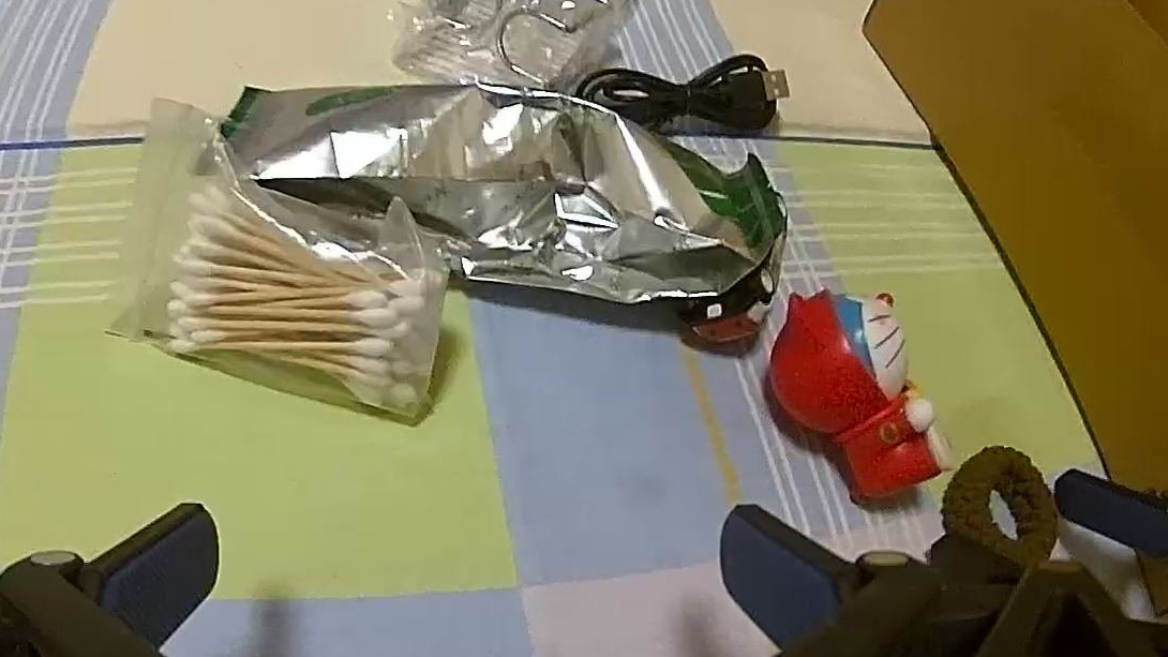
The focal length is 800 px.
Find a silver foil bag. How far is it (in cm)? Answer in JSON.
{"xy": [533, 189], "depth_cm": 24.3}
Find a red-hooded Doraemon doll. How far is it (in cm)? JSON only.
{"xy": [836, 368], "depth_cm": 21.1}
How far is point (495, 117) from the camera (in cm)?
24.2
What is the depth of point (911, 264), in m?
0.292
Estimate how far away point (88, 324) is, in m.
0.229
